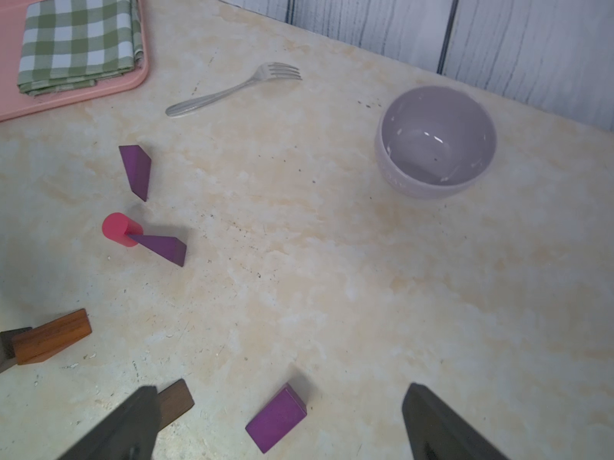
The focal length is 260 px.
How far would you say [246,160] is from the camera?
33.2 cm

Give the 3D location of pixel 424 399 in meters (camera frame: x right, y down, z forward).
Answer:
(0.037, 0.051, 0.083)

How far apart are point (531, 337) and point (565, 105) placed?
271mm

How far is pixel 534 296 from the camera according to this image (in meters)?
0.295

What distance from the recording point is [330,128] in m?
0.350

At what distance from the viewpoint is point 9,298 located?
0.885ft

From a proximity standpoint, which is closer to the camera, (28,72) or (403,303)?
(403,303)

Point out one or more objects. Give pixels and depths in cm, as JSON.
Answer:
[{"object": "upright pink cylinder", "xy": [117, 228], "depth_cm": 26.4}]

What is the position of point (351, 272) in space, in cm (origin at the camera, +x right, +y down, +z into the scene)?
(4.8, 4.5, 29.4)

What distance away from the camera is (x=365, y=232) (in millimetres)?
309

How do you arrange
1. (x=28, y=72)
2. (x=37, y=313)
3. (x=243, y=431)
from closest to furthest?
(x=243, y=431), (x=37, y=313), (x=28, y=72)

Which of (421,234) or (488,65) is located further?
(488,65)

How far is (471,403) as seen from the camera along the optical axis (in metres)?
0.261

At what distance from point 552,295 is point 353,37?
1.296 feet

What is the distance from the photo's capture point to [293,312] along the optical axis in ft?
0.914

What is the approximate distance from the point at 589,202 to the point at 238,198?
16.05 inches

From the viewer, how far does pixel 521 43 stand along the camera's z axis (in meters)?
0.339

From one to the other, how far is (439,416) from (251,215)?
0.266m
